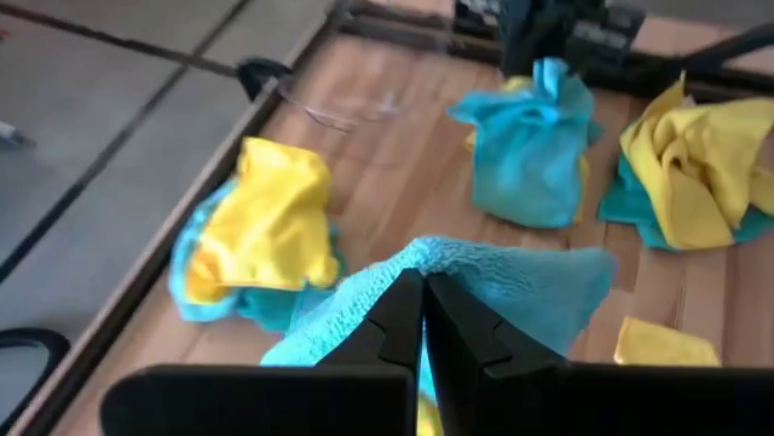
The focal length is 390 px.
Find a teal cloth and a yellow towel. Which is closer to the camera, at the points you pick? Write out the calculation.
Teal cloth: at (536, 127), depth: about 49.9 cm
Yellow towel: at (264, 242), depth: about 40.0 cm
Comparison: 40.0 < 49.9
Closer: yellow towel
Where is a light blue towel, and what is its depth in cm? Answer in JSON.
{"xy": [270, 307], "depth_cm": 41.7}
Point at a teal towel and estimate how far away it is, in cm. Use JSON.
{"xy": [624, 205], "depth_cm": 48.1}
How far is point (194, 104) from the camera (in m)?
1.89
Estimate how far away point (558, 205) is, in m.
0.46
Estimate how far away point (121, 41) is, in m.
2.19
